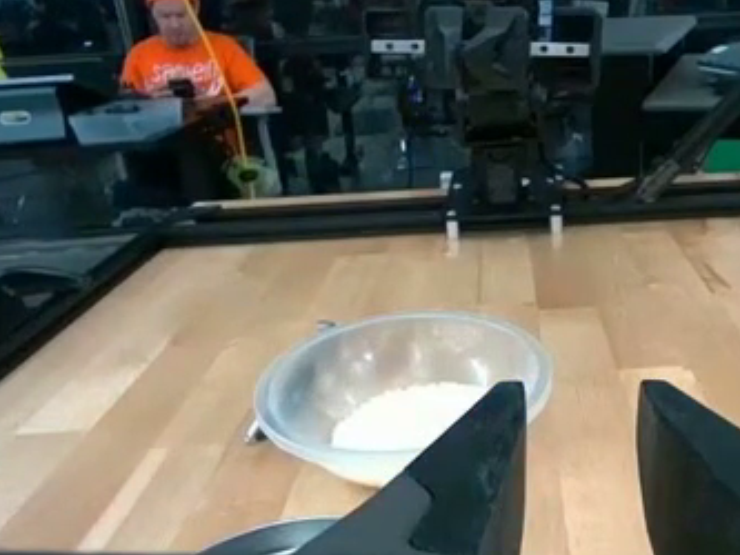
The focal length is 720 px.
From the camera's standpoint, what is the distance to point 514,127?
27.48 inches

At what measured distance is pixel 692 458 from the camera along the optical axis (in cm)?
7.4

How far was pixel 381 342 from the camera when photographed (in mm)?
453

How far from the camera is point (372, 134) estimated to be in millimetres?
3596

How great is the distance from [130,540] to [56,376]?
0.220 metres

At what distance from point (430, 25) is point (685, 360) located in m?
0.315

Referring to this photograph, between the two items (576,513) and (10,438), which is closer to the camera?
(576,513)

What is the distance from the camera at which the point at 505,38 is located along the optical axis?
1.720 feet

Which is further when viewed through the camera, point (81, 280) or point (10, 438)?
point (81, 280)

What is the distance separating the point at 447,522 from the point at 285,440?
0.976ft

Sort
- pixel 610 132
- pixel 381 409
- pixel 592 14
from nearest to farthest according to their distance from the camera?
pixel 381 409, pixel 592 14, pixel 610 132

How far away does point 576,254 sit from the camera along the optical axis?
2.167 ft

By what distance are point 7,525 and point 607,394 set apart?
33.3 cm

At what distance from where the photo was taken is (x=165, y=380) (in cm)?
53.3

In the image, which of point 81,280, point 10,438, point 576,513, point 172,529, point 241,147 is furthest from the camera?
point 241,147

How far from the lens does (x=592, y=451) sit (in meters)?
0.378

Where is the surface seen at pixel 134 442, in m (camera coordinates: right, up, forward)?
(-0.136, -0.099, 0.460)

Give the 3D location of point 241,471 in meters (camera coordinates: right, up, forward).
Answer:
(-0.068, -0.107, 0.415)

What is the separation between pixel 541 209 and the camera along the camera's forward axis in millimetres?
736

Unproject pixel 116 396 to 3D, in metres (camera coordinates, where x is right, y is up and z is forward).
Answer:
(-0.164, -0.079, 0.519)

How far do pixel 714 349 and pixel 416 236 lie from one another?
1.217 feet

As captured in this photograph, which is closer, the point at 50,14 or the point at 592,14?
the point at 592,14

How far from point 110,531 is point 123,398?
5.69 inches
